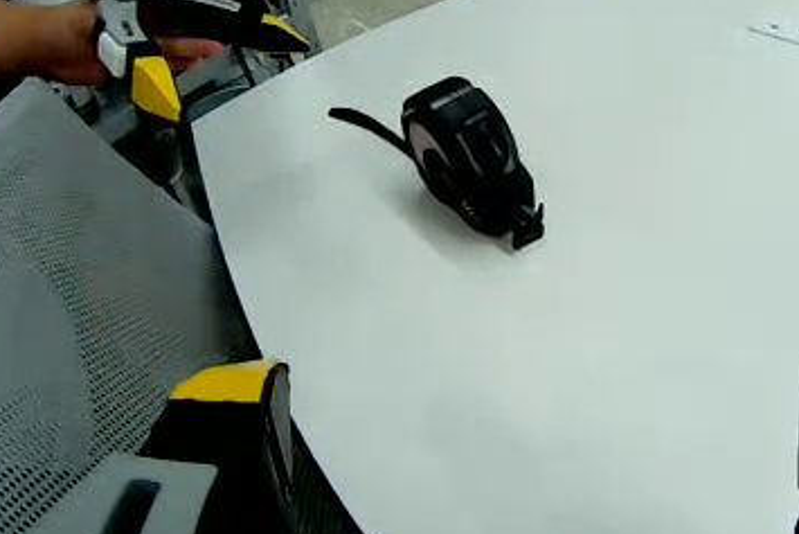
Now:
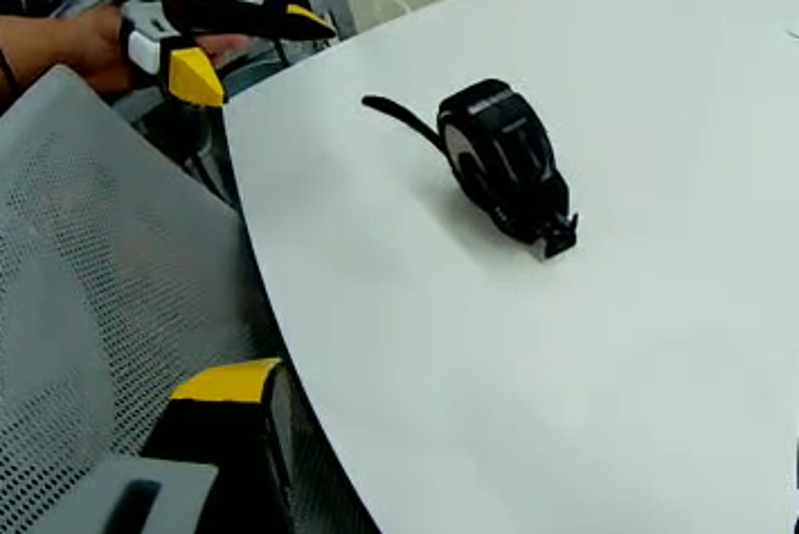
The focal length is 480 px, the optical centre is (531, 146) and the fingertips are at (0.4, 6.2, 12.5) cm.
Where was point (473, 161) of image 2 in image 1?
[438, 156]
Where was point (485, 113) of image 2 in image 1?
[446, 108]
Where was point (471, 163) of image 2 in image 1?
[436, 159]
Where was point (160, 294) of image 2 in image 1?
[135, 298]
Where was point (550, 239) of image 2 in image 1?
[518, 231]
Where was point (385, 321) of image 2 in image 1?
[357, 319]
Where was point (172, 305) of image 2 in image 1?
[146, 310]
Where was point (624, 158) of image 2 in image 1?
[589, 153]
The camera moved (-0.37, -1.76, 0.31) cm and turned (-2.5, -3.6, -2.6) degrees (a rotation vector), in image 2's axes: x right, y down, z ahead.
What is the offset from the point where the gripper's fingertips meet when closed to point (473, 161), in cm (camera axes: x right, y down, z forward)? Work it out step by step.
Match in image 1: (438, 156)
Lens distortion: small
Corrected for the turn = (438, 156) rotated by (2.5, 3.6, 2.6) degrees = (469, 132)
Disparity in y = 132 − 161 = -29 px
Pixels from centre = 132 − 146 = -14 px
Depth = (focal length × move down − pixels from centre × move ahead) / disparity = (480 × (-1.76) − (-14) × 0.31) / (-29) = (-844.8 − (-4.34)) / (-29) = -840.46 / (-29) = 29.0 cm
Right of the camera = (x − centre x) × depth / focal length = (473 − 531) × 29.0 / 480 = -3.5 cm
Down from the camera = (y − centre y) × depth / focal length = (161 − 146) × 29.0 / 480 = 0.9 cm
From the fingertips = (right, down, depth) − fingertips = (-3.5, 0.9, 29.0) − (0.4, 6.2, 12.5) = (-3.9, -5.3, 16.5) cm
Between the fingers? no
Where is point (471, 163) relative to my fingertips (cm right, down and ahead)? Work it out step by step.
Match in image 1: (436, 159)
Lens distortion: small
Corrected for the turn = (436, 159) rotated by (2.5, 3.6, 2.6) degrees = (467, 134)
Disparity in y = 134 − 163 = -29 px
Pixels from centre = 134 − 146 = -12 px
Depth = (focal length × move down − pixels from centre × move ahead) / disparity = (480 × (-1.76) − (-12) × 0.31) / (-29) = (-844.8 − (-3.72)) / (-29) = -841.08 / (-29) = 29.0 cm
Right of the camera = (x − centre x) × depth / focal length = (471 − 531) × 29.0 / 480 = -3.6 cm
Down from the camera = (y − centre y) × depth / focal length = (163 − 146) × 29.0 / 480 = 1.0 cm
From the fingertips = (right, down, depth) − fingertips = (-3.6, 1.0, 29.0) − (0.4, 6.2, 12.5) = (-4.0, -5.2, 16.5) cm
Between the fingers? no
